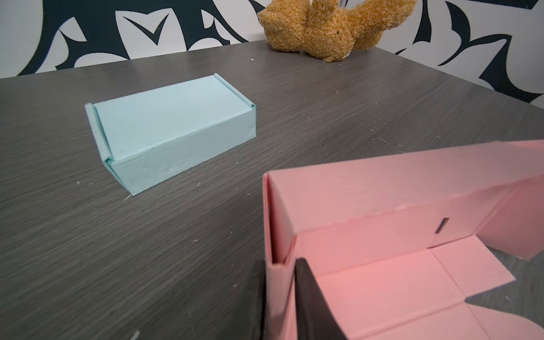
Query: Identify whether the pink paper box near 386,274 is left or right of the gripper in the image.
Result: right
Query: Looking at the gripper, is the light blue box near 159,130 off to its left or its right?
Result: left
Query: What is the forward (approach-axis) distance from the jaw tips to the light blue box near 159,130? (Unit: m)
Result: 0.121
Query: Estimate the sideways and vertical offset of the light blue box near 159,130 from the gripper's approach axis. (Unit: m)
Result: left by 0.116 and up by 0.030
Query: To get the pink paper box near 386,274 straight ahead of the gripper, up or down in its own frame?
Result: down
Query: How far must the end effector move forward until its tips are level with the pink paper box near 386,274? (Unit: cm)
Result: 3.6
